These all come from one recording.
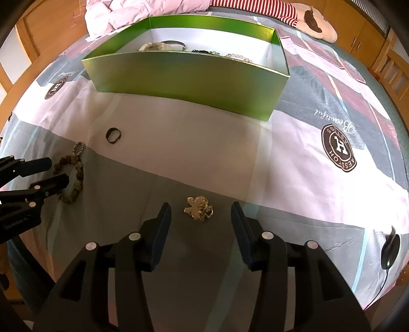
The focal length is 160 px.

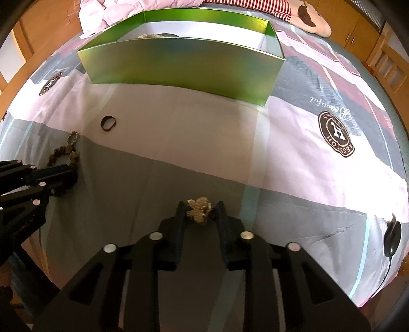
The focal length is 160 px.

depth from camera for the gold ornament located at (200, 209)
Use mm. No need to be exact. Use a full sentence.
From the lens, the gold ornament located at (200, 209) is about 115 millimetres away.
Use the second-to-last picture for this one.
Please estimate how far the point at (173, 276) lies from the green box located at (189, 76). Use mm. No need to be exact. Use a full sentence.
The point at (173, 276) and the green box located at (189, 76) sit about 197 millimetres from each other.
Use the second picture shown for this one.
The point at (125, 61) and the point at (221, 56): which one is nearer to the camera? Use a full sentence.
Comparing the point at (125, 61) with the point at (221, 56), the nearer to the camera is the point at (221, 56).
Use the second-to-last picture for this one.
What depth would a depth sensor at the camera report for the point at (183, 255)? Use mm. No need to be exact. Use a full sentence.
The point at (183, 255) sits 120 millimetres from the camera.
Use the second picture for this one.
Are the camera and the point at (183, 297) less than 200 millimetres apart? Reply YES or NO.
YES.
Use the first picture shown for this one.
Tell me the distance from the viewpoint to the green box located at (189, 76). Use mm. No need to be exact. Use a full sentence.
The green box located at (189, 76) is at a depth of 150 millimetres.
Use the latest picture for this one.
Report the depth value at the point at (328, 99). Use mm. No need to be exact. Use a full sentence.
Looking through the camera, the point at (328, 99) is about 190 millimetres away.
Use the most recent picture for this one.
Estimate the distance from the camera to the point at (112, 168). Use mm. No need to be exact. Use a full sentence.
From where the picture was taken, the point at (112, 168) is about 137 millimetres away.
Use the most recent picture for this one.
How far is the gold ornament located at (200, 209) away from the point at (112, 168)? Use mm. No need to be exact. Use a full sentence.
A string stretched from the gold ornament located at (200, 209) to the point at (112, 168) would measure 95 millimetres.
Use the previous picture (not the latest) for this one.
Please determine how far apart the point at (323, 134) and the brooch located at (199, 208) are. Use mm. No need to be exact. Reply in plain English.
Straight-line distance, the point at (323, 134) to the brooch located at (199, 208): 203 millimetres.
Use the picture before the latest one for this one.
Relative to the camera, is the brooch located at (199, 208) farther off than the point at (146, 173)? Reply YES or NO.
NO.
